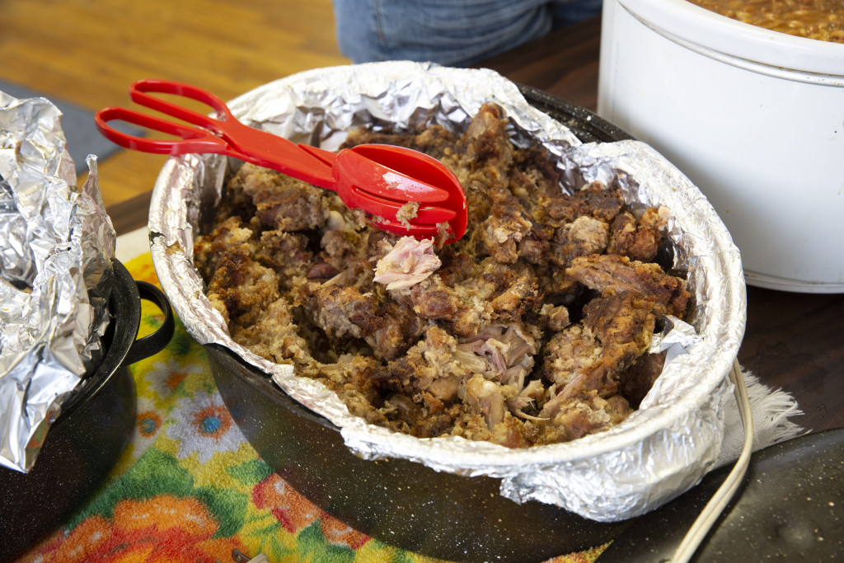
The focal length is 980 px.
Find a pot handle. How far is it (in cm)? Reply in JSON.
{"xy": [159, 335], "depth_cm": 61.3}
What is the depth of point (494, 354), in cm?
59.5
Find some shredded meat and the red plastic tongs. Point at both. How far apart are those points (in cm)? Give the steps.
Shredded meat: pixel (451, 303), depth ~ 59.5 cm
Red plastic tongs: pixel (307, 164), depth ~ 65.5 cm
Offset in the image plane ~ 13.2 cm
Depth offset = 65.5 - 59.5 = 6.0 cm
Distance = sqrt(offset in the image plane**2 + depth offset**2) = sqrt(13.2**2 + 6.0**2) = 14.5 cm
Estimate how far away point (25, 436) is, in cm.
52.7
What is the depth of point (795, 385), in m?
0.677
